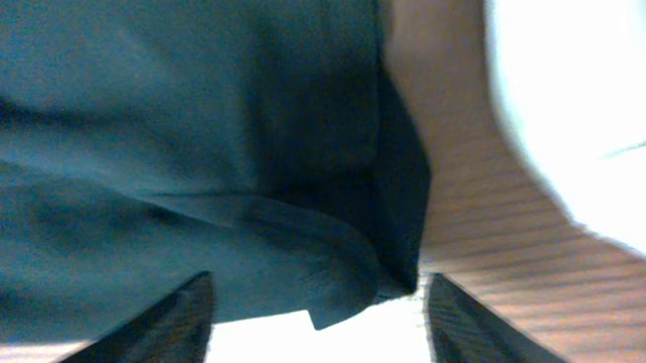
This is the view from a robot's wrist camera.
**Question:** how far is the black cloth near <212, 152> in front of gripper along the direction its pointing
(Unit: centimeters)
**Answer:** 5.7 centimeters

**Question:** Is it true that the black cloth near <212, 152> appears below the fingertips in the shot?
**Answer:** no

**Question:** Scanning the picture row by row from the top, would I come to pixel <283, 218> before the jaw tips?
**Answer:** yes

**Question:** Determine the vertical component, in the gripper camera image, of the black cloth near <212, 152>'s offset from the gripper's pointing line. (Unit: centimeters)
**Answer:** up: 2.4 centimeters

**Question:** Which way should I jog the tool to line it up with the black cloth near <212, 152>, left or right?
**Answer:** left

